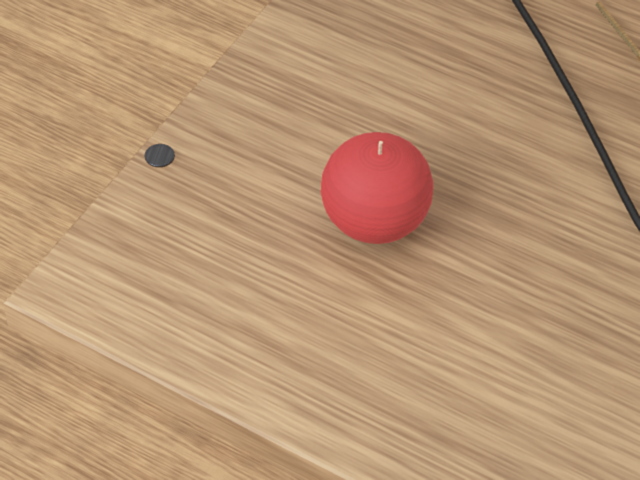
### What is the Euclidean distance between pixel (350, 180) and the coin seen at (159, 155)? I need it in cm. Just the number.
15.9

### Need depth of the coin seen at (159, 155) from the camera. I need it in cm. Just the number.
113.4

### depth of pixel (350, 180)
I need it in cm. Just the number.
104.7

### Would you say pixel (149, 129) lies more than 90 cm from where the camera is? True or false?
true

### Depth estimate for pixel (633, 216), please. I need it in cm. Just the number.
110.7

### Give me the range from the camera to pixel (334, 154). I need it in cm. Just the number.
106.8

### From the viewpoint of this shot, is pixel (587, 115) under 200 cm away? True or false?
true

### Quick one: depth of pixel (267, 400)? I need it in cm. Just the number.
101.3

